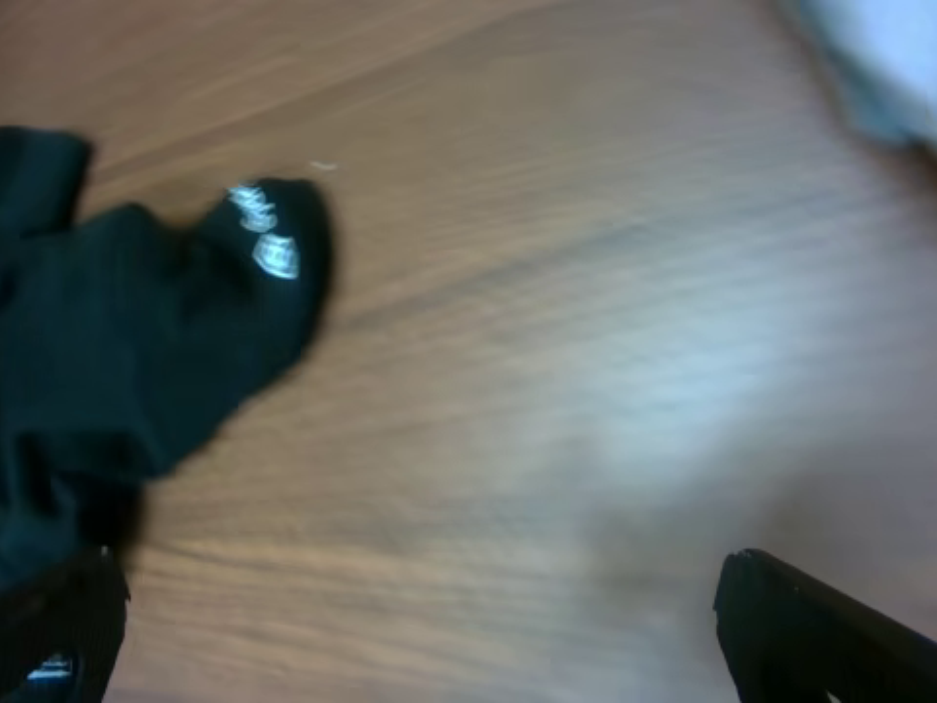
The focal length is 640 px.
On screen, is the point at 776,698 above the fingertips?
no

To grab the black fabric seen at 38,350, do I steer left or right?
left

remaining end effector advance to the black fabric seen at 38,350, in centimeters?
22.9

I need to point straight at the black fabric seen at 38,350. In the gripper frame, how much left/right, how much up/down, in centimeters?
20.3 left, then 6.8 down

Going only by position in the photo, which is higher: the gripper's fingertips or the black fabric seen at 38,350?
the black fabric seen at 38,350

